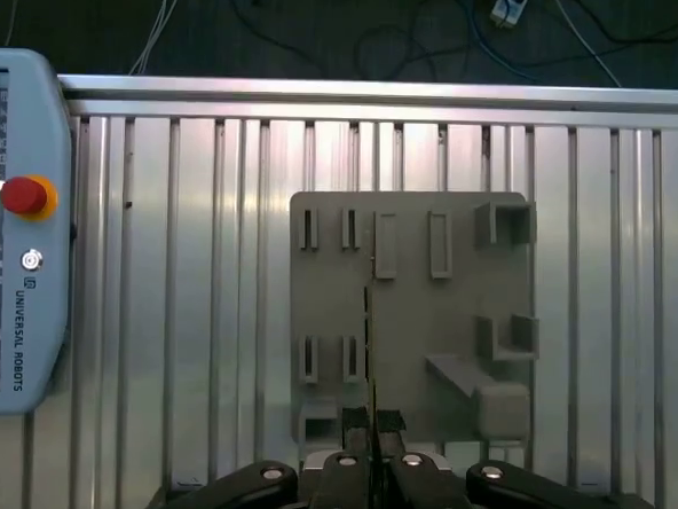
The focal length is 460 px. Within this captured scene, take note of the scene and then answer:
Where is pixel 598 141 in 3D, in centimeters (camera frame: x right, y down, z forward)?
(23.6, -10.3, 40.9)

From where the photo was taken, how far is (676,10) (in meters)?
1.291

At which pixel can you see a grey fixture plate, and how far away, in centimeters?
(411, 316), 39.2 centimeters

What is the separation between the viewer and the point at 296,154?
0.403 meters

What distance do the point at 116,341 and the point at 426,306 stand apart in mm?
270

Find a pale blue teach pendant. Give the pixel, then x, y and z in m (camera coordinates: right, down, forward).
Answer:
[16,259], at (-0.257, 0.004, 0.358)

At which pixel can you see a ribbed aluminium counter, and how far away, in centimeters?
(204, 316), 39.5 centimeters

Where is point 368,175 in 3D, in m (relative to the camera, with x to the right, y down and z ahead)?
(0.026, -0.070, 0.403)

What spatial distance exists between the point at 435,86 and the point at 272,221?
7.48 inches

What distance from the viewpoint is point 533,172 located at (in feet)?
1.340

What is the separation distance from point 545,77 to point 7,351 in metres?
1.359

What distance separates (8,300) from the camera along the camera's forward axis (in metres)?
0.357

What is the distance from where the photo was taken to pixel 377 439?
0.447 ft

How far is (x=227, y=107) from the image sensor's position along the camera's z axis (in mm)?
401

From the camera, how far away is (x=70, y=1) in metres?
1.244

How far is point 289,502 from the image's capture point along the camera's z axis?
0.103m

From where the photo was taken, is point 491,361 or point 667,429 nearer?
point 491,361

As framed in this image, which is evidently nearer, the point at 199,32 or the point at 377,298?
the point at 377,298

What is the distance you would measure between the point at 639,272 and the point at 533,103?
18.0 cm

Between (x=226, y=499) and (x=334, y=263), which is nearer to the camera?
(x=226, y=499)
